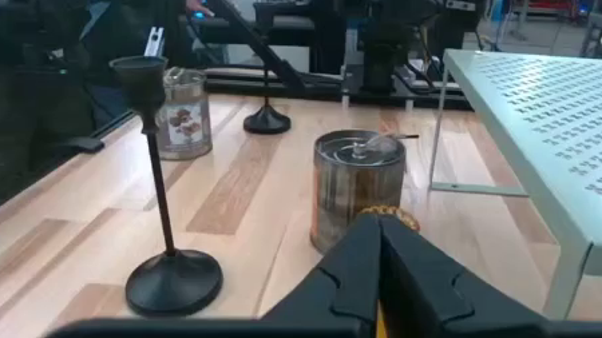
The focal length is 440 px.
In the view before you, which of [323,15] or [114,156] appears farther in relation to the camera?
[323,15]

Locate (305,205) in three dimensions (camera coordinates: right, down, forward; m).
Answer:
(0.006, 0.036, 0.440)

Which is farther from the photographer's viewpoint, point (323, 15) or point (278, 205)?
point (323, 15)

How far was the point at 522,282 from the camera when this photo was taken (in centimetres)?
33.7

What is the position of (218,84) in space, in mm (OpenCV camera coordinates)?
(-144, -149, 776)

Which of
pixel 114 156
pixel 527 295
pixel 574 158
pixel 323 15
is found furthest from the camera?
pixel 323 15

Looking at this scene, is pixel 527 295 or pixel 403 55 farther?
pixel 403 55

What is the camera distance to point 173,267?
1.082ft

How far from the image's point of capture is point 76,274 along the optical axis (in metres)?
0.348

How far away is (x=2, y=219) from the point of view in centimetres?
41.4

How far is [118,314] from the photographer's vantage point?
311 millimetres

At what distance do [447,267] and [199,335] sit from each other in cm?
5.0

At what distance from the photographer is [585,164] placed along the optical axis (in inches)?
7.12

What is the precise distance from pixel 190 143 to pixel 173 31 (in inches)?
12.13

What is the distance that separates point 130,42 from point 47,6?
1.070m

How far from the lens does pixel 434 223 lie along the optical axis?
0.411 m

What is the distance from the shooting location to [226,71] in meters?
0.840

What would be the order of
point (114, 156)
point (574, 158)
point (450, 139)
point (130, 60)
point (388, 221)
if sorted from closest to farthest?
point (388, 221)
point (574, 158)
point (130, 60)
point (114, 156)
point (450, 139)

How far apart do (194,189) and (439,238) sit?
0.255 metres

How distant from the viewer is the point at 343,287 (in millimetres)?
68

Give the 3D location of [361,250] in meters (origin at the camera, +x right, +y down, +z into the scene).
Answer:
(0.012, 0.015, 0.082)

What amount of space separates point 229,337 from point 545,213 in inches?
6.69

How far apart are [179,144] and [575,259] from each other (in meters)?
0.449
